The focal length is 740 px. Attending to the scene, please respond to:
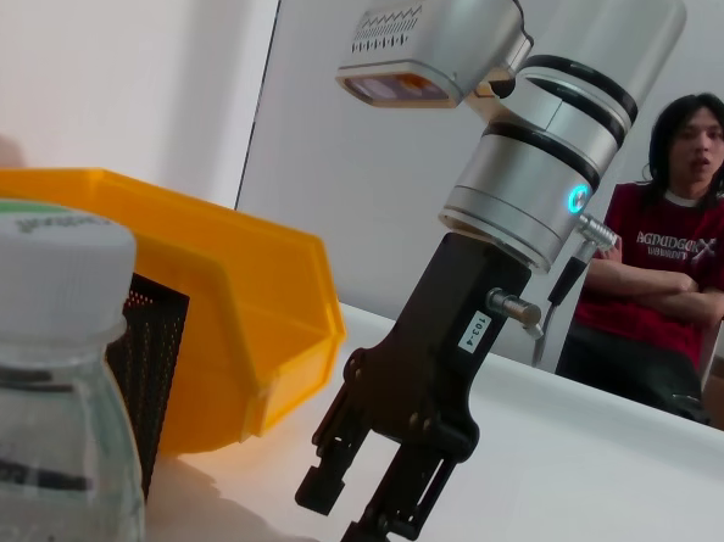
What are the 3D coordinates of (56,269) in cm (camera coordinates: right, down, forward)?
(-5.3, 0.0, 13.0)

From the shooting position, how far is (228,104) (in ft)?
2.523

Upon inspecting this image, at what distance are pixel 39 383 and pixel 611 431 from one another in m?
0.575

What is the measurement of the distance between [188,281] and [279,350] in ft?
0.386

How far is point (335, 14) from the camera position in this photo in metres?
0.795

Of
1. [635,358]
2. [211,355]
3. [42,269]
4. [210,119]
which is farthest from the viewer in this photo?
[635,358]

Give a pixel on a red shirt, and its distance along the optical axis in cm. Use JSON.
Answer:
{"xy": [717, 242], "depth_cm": 190.7}

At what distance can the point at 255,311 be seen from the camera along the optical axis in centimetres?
50.9

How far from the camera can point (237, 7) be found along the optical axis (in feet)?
2.385

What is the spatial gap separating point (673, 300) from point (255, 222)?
1674 millimetres

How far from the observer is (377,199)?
82.0 cm

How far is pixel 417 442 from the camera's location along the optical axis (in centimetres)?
31.9

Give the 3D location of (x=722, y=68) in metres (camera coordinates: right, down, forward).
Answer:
(1.072, -0.604, 2.227)

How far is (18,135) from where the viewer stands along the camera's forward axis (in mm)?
512

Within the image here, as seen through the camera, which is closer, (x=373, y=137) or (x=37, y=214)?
(x=37, y=214)

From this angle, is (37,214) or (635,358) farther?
(635,358)

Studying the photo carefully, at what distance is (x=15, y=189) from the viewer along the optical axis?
1.533 feet

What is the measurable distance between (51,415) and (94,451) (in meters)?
0.012
